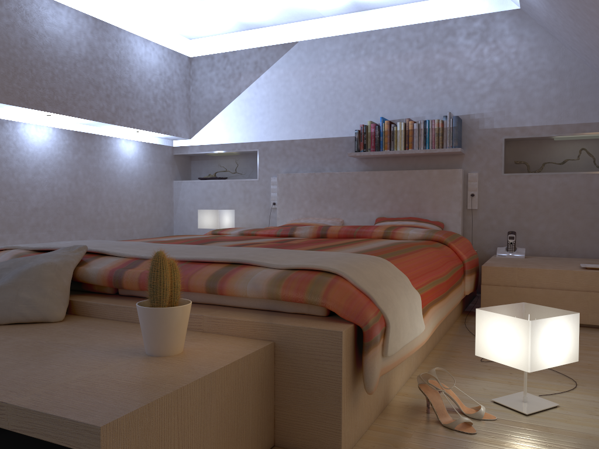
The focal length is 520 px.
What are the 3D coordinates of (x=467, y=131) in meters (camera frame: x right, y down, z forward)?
(1.34, -0.74, 4.14)

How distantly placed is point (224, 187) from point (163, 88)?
3.60 ft

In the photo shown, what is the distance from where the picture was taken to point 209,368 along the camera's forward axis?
1247 mm

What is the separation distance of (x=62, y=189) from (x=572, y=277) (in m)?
3.74

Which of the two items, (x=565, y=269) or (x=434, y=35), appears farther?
(x=434, y=35)

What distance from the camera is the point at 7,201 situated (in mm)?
3765

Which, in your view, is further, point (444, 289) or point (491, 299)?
point (491, 299)

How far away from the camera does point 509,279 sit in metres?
3.16

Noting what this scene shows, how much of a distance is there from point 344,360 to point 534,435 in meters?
0.67

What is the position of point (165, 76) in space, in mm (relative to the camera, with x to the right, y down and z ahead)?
(-1280, -1409, 4947)

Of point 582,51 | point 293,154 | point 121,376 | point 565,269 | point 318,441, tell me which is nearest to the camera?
point 121,376

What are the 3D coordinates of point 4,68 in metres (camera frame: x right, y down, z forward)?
(-1.99, -1.05, 3.49)

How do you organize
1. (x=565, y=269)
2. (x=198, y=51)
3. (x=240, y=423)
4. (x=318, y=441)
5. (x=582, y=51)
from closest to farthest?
(x=240, y=423), (x=318, y=441), (x=565, y=269), (x=582, y=51), (x=198, y=51)

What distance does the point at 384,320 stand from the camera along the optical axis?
155cm

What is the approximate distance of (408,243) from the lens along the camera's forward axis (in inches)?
112

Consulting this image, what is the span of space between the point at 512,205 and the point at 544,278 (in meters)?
1.06

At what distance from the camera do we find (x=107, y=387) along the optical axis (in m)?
1.11

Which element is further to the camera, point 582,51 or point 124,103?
point 124,103

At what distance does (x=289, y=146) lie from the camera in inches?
190

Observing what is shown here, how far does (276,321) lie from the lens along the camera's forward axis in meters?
1.52

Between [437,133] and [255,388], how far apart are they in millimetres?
3126

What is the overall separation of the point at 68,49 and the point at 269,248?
104 inches

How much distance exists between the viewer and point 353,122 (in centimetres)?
455
